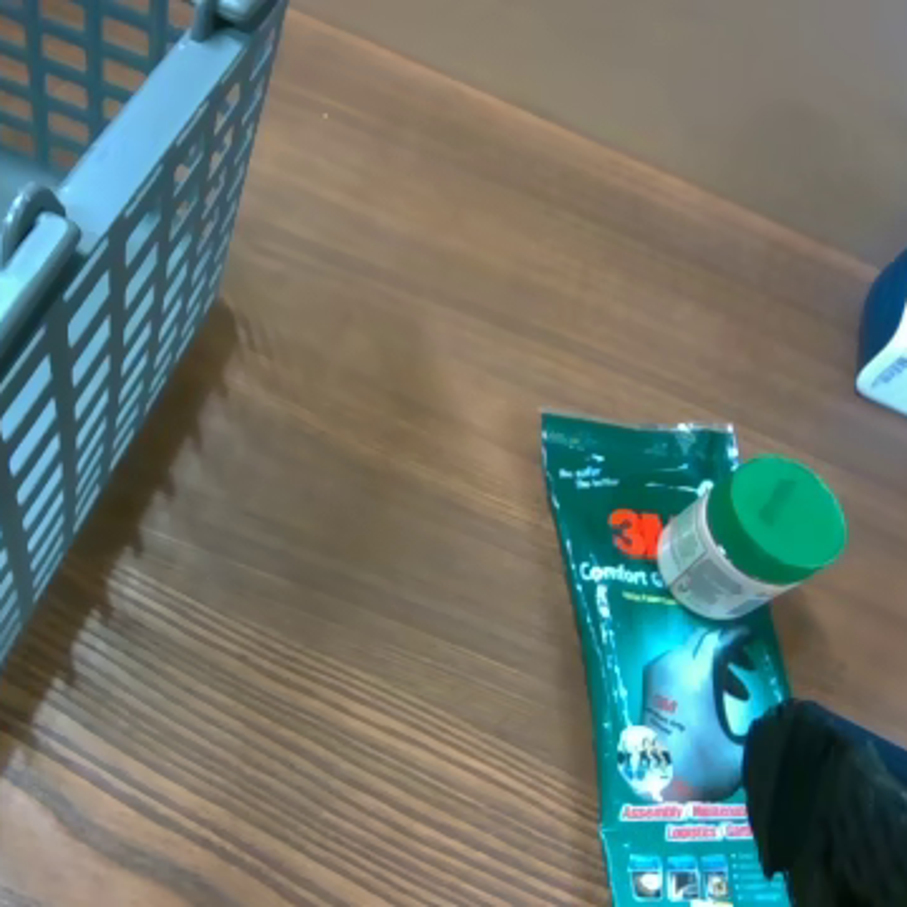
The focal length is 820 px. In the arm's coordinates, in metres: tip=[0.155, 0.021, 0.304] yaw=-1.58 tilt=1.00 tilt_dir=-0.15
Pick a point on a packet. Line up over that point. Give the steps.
Packet: pixel (686, 671)
Where the gripper would land: (215, 878)
Error right in the image ~ 0.245 m
Error up in the image ~ 0.106 m
Image right, in the arm's axes = (cos(yaw), sin(yaw)) = (cos(-1.58), sin(-1.58)) = (-0.009, -1.000)
Image up, in the arm's axes = (-sin(yaw), cos(yaw)) = (1.000, -0.009)
Move = error right * image right + error up * image up = 0.245 * (-0.009, -1.000) + 0.106 * (1.000, -0.009) = (0.104, -0.246) m
Target = tip + move = (0.155, 0.021) + (0.104, -0.246) = (0.259, -0.225) m
Length of the move = sqrt(0.104**2 + (-0.246)**2) = 0.267 m
Lined up to begin with (within 0.02 m)? 0.267 >= 0.02, so no
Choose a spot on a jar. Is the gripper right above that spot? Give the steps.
Jar: pixel (759, 532)
Where the gripper would land: (215, 878)
Error right in the image ~ 0.252 m
Error up in the image ~ 0.157 m
Image right, in the arm's axes = (cos(yaw), sin(yaw)) = (cos(-1.58), sin(-1.58)) = (-0.009, -1.000)
Image up, in the arm's axes = (-sin(yaw), cos(yaw)) = (1.000, -0.009)
Move = error right * image right + error up * image up = 0.252 * (-0.009, -1.000) + 0.157 * (1.000, -0.009) = (0.155, -0.253) m
Target = tip + move = (0.155, 0.021) + (0.155, -0.253) = (0.310, -0.232) m
Length of the move = sqrt(0.155**2 + (-0.253)**2) = 0.297 m
Lined up (within 0.02 m)? 0.297 >= 0.02, so no
